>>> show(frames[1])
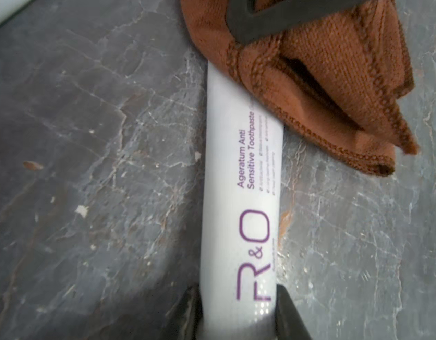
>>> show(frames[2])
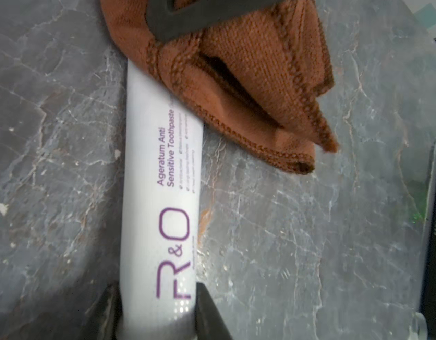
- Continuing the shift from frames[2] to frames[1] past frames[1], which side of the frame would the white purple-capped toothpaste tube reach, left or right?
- right
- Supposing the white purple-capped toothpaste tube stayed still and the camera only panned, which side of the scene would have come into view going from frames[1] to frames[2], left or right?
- right
